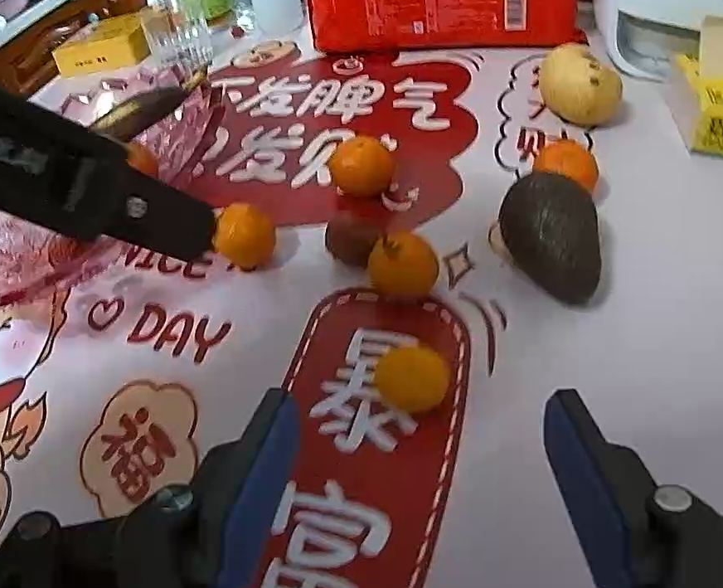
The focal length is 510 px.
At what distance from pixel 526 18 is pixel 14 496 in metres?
0.59

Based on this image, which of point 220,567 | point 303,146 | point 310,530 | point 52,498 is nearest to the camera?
point 220,567

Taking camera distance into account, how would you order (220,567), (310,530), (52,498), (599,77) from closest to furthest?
(220,567) < (310,530) < (52,498) < (599,77)

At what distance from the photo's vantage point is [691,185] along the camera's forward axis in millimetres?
313

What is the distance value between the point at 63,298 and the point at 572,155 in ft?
1.23

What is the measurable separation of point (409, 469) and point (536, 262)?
4.92 inches

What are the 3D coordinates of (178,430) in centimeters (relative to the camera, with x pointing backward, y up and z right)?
(-25.8, -7.4, -10.1)

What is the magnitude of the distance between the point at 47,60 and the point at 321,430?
1.64 metres

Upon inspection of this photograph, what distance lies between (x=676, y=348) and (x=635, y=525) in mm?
215

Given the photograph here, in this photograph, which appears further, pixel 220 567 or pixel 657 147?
pixel 657 147

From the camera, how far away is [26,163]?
7.4 cm

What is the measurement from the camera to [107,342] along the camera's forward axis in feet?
0.99

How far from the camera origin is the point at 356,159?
33.0 cm

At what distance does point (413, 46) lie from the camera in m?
0.48

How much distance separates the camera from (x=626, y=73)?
0.42 metres

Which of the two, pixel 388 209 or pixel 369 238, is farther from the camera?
pixel 388 209

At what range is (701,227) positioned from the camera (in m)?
0.29

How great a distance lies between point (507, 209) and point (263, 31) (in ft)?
1.56

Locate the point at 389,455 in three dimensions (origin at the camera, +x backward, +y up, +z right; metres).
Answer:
(-0.233, -0.077, 0.012)

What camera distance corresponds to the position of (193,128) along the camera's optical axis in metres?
0.36

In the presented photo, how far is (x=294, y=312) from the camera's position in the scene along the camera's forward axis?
0.973 feet

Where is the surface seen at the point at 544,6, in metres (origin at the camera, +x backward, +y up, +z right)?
(-0.430, 0.292, 0.179)

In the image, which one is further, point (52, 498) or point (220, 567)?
point (52, 498)
